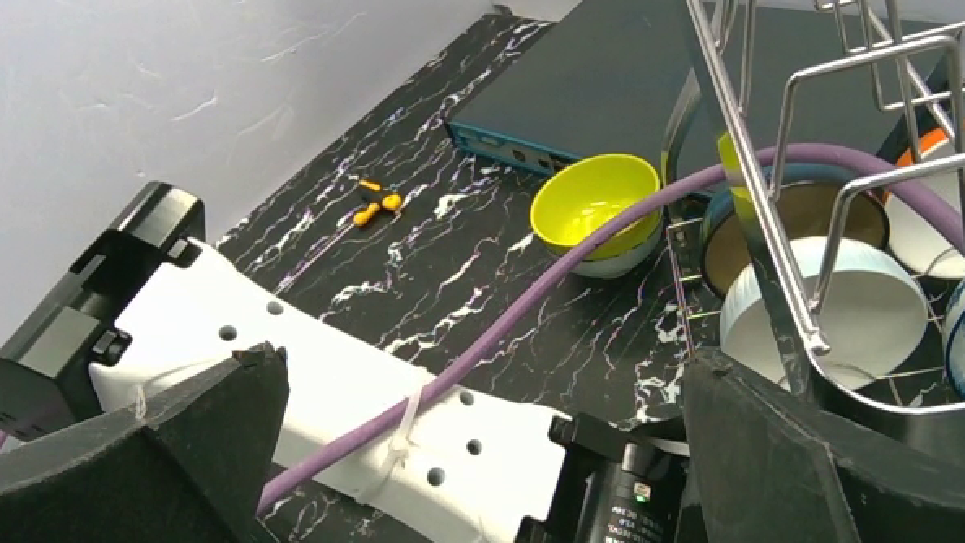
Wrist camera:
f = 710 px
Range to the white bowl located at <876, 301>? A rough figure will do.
It's roughly 41cm from the lens.
